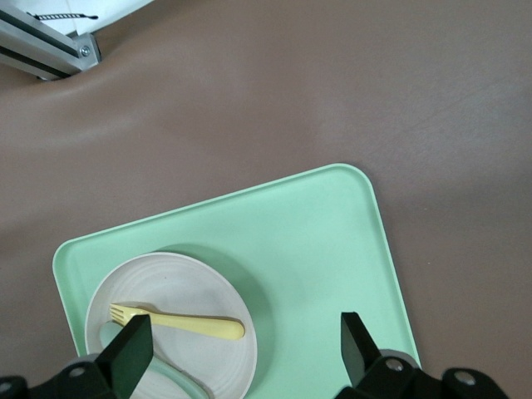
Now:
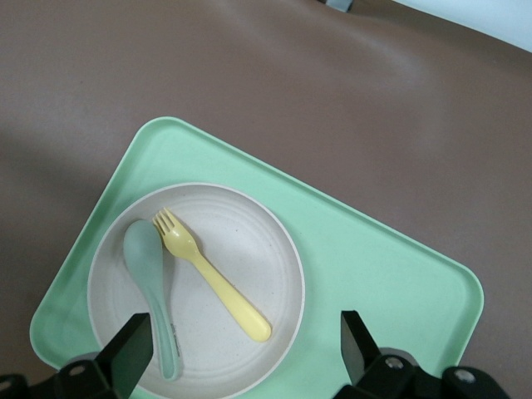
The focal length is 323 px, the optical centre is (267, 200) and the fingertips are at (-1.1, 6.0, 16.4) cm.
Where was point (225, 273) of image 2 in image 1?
[182, 311]
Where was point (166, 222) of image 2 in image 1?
[117, 312]
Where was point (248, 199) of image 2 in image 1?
[148, 256]
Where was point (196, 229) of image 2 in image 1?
[142, 298]
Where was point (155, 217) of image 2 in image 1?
[111, 314]
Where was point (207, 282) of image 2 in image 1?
[176, 327]
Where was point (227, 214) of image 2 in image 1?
[150, 273]
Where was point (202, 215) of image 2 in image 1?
[137, 287]
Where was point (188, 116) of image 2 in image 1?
[72, 233]
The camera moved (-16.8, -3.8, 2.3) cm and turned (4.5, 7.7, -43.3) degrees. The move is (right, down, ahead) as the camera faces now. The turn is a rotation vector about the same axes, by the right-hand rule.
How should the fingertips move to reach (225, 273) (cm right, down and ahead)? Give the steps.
In image 1: (182, 311)
Lens distortion: small
With the camera's turn undone = (182, 311) rotated by (-4.5, -7.7, 43.3) degrees = (67, 232)
Parallax in x = 67 − 225 = -158 px
Pixels from centre = 67 − 267 = -200 px
Depth = (focal length × move right − pixels from centre × move ahead) / parallax = (323 × (-16.8) − (-200) × 2.3) / (-158) = (-5426.4 − (-460)) / (-158) = -4966.4 / (-158) = 31.4 cm
Right of the camera = (x − centre x) × depth / focal length = (225 − 267) × 31.4 / 323 = -4.1 cm
Down from the camera = (y − centre y) × depth / focal length = (273 − 200) × 31.4 / 323 = 7.1 cm
From the fingertips = (right, down, depth) − fingertips = (-4.1, 7.1, 31.4) − (-1.1, 6.0, 16.4) = (-3.0, 1.1, 15.0) cm
If I closed now, would that point be between the fingertips? no
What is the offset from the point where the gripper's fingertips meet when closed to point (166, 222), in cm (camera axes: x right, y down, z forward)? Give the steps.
In image 1: (117, 312)
Lens distortion: small
With the camera's turn undone = (117, 312) rotated by (-4.5, -7.7, 43.3) degrees = (10, 184)
Parallax in x = 10 − 166 = -156 px
Pixels from centre = 10 − 267 = -257 px
Depth = (focal length × move right − pixels from centre × move ahead) / parallax = (323 × (-16.8) − (-257) × 2.3) / (-156) = (-5426.4 − (-591.1)) / (-156) = -4835.3 / (-156) = 31.0 cm
Right of the camera = (x − centre x) × depth / focal length = (166 − 267) × 31.0 / 323 = -9.7 cm
Down from the camera = (y − centre y) × depth / focal length = (222 − 200) × 31.0 / 323 = 2.1 cm
From the fingertips = (right, down, depth) − fingertips = (-9.7, 2.1, 31.0) − (-1.1, 6.0, 16.4) = (-8.6, -3.9, 14.6) cm
If I closed now, would that point be between the fingertips? no
